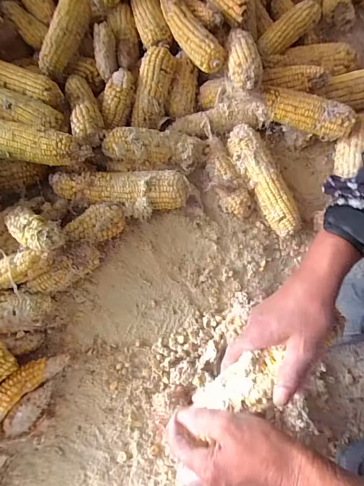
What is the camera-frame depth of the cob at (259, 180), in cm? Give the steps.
Edge pixels: (235, 126), (294, 233)
Actual size parallel to the image plane ≈ 20.4 cm
Size in pixels = √((294 − 235)² + (233 − 126)²) = 122 px
Focal length ≈ 330 px
Depth = focal length × actual size ÷ size in pixels = 330 × 20.4 ÷ 122 = 55.2 cm
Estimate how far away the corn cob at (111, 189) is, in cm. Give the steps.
Edge pixels: (54, 193), (190, 192)
Actual size parallel to the image plane ≈ 22.1 cm
Size in pixels = √((190 − 54)² + (193 − 192)²) = 136 px
Depth = focal length × actual size ÷ size in pixels = 330 × 22.1 ÷ 136 = 53.6 cm
